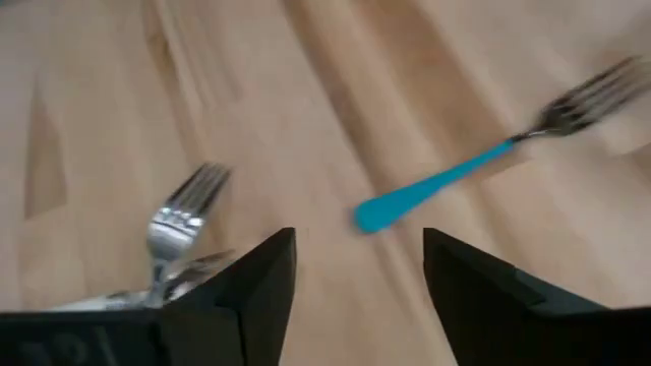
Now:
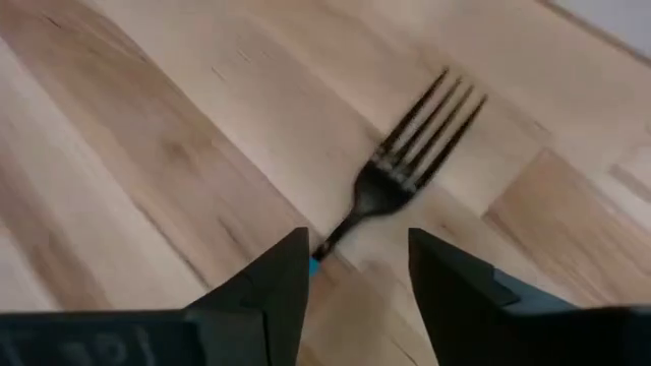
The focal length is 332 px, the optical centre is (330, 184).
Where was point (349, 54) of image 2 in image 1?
[559, 34]
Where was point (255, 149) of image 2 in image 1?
[481, 73]
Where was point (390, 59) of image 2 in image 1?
[588, 44]
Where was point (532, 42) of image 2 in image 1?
out of view
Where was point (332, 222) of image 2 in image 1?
[521, 127]
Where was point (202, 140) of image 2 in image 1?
[447, 58]
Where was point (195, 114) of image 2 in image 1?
[446, 42]
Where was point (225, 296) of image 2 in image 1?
on the gripper
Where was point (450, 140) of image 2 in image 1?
[616, 104]
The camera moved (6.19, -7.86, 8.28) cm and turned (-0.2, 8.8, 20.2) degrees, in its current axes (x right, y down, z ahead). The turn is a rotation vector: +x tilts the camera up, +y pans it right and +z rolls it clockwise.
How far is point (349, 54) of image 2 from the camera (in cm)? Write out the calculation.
Match in image 1: (559, 34)
Lens distortion: small
Corrected for the turn = (559, 34) rotated by (0.2, -8.8, -20.2) degrees = (433, -13)
Disparity in x = 433 - 349 = 84 px
Pixels from centre = 433 - 330 = 103 px
Depth = (focal length * move right - pixels from centre * move ahead) / disparity = (332 * 6.19 - 103 * 8.28) / 84 = (2055.08 - 852.84) / 84 = 1202.24 / 84 = 14.3 cm
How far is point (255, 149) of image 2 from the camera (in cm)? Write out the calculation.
Match in image 1: (481, 73)
Lens distortion: small
Corrected for the turn = (481, 73) rotated by (0.2, -8.8, -20.2) degrees = (380, 42)
Disparity in x = 380 - 255 = 125 px
Pixels from centre = 380 - 330 = 50 px
Depth = (focal length * move right - pixels from centre * move ahead) / disparity = (332 * 6.19 - 50 * 8.28) / 125 = (2055.08 - 414) / 125 = 1641.08 / 125 = 13.1 cm
